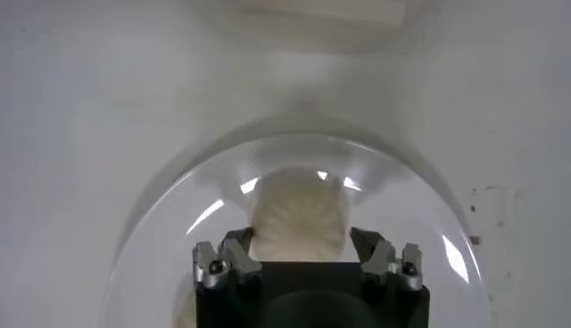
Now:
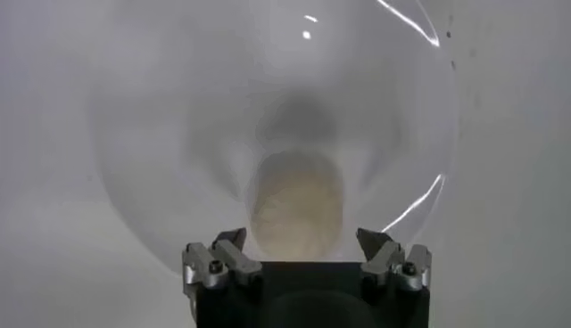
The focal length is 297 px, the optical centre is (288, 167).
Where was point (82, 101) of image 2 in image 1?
[90, 313]
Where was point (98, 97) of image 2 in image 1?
[106, 309]
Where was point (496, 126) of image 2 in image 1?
[524, 295]
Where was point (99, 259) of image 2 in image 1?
out of view
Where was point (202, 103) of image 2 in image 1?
hidden
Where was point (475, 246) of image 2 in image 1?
out of view
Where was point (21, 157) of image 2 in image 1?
out of view
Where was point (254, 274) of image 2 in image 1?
on the gripper
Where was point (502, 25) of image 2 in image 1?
[522, 187]
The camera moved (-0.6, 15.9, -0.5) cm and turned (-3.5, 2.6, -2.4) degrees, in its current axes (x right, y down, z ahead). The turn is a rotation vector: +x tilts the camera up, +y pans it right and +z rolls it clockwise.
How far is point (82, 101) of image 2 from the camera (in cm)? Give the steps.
Same point in image 1: (90, 313)
Lens distortion: small
Without the rotation = (90, 313) rotated by (3.5, -2.6, 2.4) degrees = (70, 287)
Disparity in y = 287 - 101 = 186 px
Pixels from centre = 287 - 167 = 120 px
Depth = (focal length * move down - pixels from centre * move ahead) / disparity = (297 * 15.9 - 120 * (-0.5)) / 186 = (4722.3 - (-60)) / 186 = 4782.3 / 186 = 25.7 cm
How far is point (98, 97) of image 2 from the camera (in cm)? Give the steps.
Same point in image 1: (106, 309)
Lens distortion: small
Without the rotation = (106, 309) rotated by (3.5, -2.6, 2.4) degrees = (87, 283)
Disparity in y = 283 - 97 = 186 px
Pixels from centre = 283 - 167 = 116 px
Depth = (focal length * move down - pixels from centre * move ahead) / disparity = (297 * 15.9 - 116 * (-0.5)) / 186 = (4722.3 - (-58)) / 186 = 4780.3 / 186 = 25.7 cm
